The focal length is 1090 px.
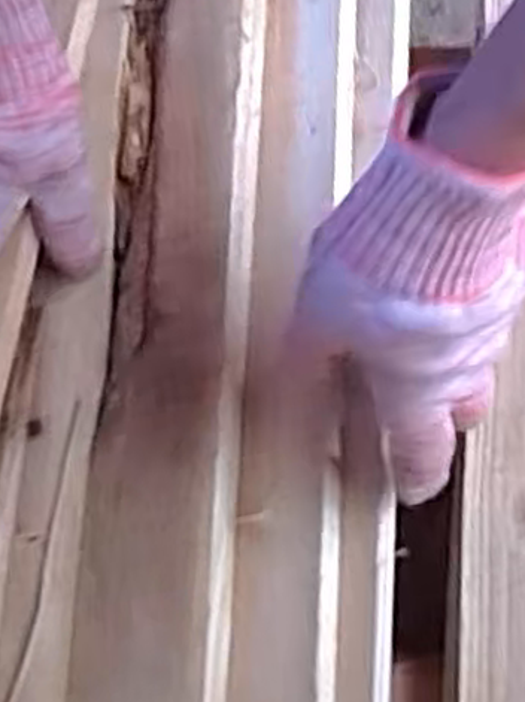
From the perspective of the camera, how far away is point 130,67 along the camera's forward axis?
531 millimetres

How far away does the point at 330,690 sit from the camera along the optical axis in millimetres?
469

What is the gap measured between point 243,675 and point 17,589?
10.6 centimetres

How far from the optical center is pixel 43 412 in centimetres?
49.9

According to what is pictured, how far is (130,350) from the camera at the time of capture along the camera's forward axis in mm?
497

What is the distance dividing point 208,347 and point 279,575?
104 millimetres

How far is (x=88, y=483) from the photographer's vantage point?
0.490 meters

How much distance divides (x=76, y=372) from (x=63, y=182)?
8.8 cm

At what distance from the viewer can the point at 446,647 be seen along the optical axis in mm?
489

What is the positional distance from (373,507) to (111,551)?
0.115 metres

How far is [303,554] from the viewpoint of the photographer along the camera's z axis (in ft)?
1.550

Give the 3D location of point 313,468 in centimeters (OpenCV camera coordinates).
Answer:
(2.3, 5.1, 47.8)

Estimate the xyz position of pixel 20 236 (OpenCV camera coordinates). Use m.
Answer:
(-0.106, -0.050, 0.480)

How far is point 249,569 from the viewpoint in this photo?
484 mm

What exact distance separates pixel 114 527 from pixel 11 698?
0.277ft

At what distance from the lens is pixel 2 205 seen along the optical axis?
46.2 centimetres

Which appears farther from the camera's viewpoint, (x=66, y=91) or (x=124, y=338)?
(x=124, y=338)

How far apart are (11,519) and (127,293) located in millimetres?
113

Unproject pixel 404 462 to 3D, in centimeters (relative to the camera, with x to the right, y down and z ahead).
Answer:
(5.6, 4.4, 43.0)
